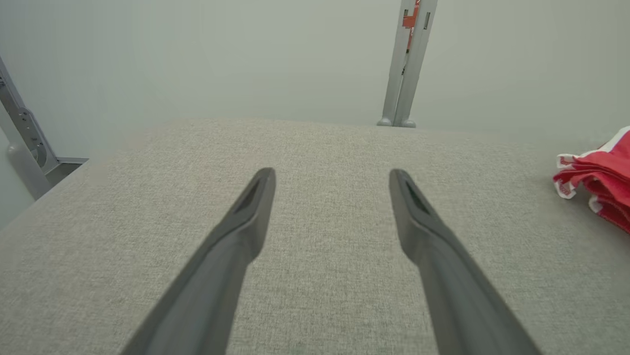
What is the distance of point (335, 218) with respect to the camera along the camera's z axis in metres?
0.247

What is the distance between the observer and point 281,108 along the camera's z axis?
71.9 cm

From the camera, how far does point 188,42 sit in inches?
24.68

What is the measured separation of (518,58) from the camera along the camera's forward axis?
2.019 feet

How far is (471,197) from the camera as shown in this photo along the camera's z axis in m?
0.270

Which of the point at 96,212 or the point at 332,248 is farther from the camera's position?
the point at 96,212

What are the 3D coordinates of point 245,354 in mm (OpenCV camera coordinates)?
(-41, 104, 166)

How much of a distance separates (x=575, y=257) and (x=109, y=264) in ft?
1.214

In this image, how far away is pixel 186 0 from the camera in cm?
57.4

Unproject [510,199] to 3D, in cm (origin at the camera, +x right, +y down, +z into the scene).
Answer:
(19.6, 2.2, 26.9)

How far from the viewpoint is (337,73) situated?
661mm

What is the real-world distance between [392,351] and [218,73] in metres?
0.679

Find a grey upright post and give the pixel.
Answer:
[416, 47]

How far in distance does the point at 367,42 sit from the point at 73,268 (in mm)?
635

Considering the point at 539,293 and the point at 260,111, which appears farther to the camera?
the point at 260,111

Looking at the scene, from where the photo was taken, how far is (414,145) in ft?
1.183

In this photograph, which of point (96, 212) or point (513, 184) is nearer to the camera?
point (96, 212)

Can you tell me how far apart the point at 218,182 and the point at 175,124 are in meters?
0.185
